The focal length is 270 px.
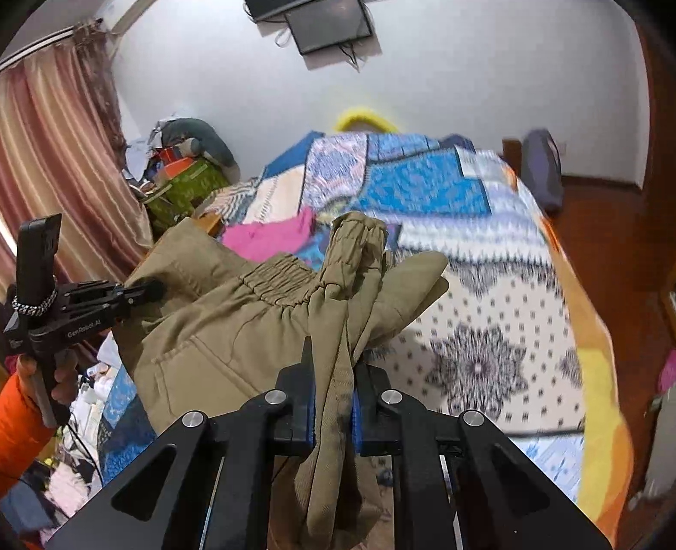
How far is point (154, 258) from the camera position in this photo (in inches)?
8.98

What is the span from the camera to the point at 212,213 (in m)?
0.967

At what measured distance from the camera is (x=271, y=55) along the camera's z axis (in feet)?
3.544

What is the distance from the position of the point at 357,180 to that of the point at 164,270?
0.490 meters

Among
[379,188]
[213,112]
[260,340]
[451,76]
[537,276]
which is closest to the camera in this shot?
[260,340]

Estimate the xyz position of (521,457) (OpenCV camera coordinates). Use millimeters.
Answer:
(48, 47, 44)

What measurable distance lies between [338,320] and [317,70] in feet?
4.973

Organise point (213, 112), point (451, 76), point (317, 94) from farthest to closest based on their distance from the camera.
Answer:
point (213, 112), point (317, 94), point (451, 76)

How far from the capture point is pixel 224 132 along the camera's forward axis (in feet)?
4.833

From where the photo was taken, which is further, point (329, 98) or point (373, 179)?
point (329, 98)

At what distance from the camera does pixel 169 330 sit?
0.191 meters

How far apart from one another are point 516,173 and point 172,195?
68.61 inches

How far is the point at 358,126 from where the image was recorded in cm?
131.5

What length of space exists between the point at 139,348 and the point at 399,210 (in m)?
0.412

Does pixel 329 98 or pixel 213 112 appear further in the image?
pixel 213 112

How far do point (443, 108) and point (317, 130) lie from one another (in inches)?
28.83

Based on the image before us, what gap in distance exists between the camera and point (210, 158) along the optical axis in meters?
1.499

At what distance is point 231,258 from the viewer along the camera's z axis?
0.262 m

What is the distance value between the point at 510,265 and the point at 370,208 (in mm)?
242

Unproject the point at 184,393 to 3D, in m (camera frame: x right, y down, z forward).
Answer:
(-0.105, 0.081, 0.148)

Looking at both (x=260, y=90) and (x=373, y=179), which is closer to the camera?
(x=373, y=179)

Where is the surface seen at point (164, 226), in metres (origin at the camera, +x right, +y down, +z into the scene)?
(-1.179, -0.343, 1.521)

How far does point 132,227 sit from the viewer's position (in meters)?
1.368
